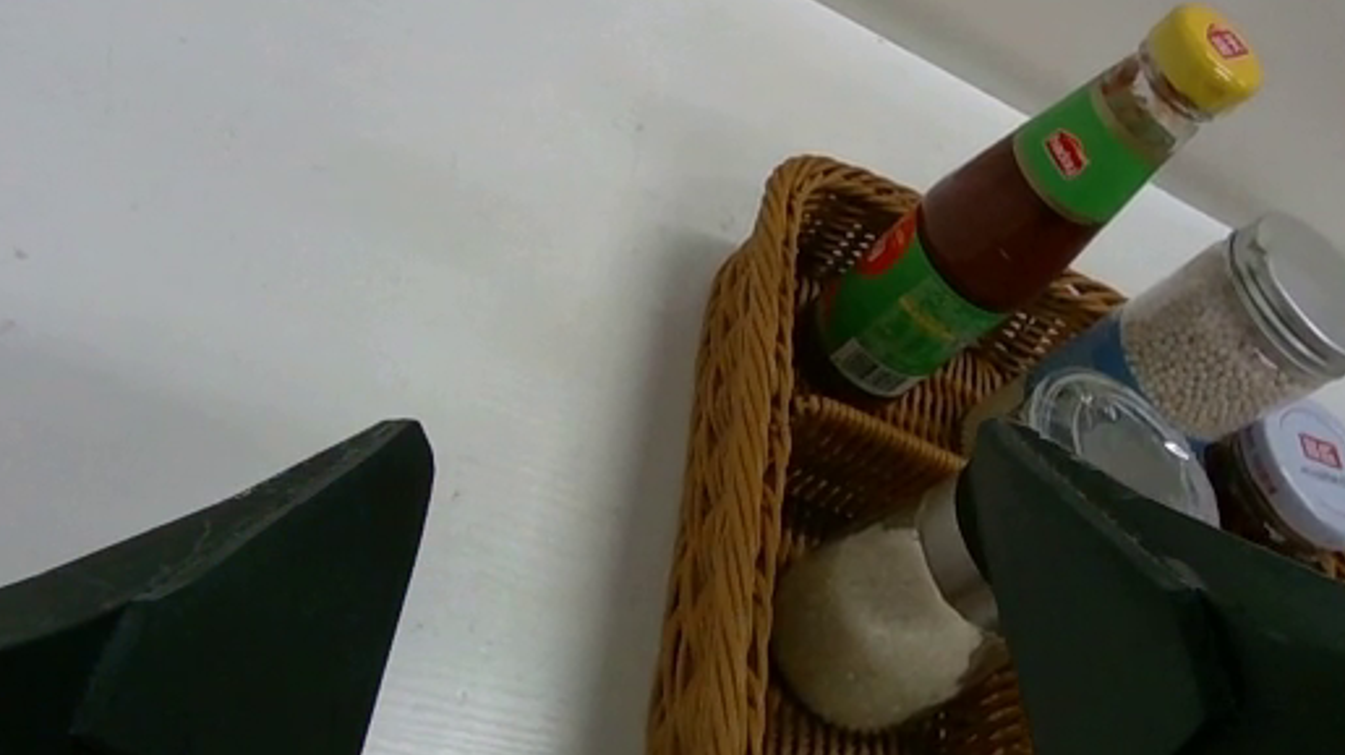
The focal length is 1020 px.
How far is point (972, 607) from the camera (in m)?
0.272
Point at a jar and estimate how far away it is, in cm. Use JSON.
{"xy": [1296, 479], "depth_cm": 36.5}
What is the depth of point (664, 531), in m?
0.343
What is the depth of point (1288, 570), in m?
0.088
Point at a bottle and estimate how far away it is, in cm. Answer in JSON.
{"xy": [1012, 218], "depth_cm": 32.5}
